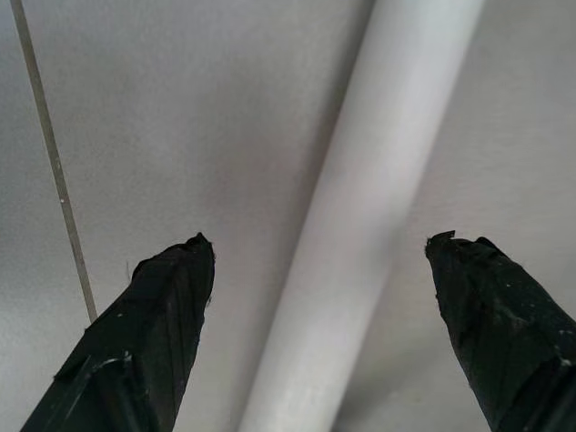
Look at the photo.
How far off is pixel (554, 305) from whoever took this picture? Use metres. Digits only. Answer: 0.066
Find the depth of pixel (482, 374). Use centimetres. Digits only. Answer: 7.4
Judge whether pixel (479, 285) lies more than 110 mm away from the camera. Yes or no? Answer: no
